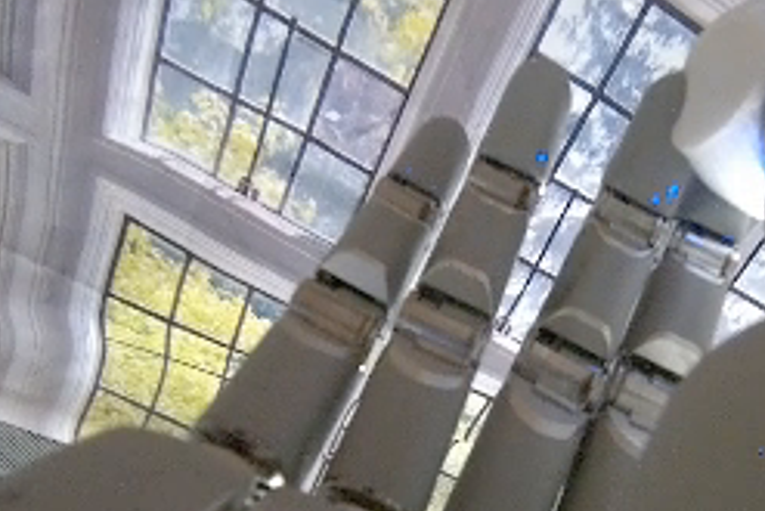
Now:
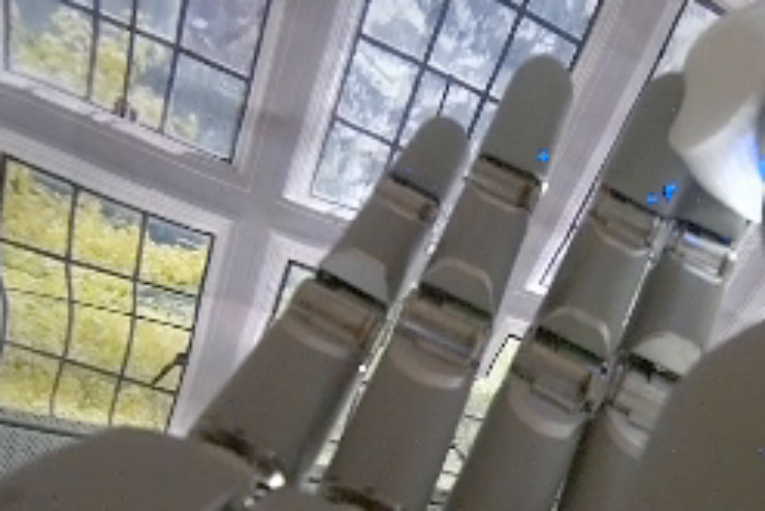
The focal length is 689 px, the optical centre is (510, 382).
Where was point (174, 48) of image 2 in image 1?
[305, 136]
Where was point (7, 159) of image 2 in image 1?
[129, 221]
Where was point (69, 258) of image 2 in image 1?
[172, 320]
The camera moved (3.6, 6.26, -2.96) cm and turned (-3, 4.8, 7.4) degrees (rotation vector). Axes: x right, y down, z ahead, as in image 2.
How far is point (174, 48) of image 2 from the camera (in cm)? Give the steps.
Same point in image 1: (305, 136)
Lens distortion: small, but non-square pixels can throw off triangulation
Depth ≈ 52.5 cm
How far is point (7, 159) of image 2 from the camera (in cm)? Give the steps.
Same point in image 1: (129, 221)
Lens distortion: small, but non-square pixels can throw off triangulation
Depth ≈ 56.2 cm
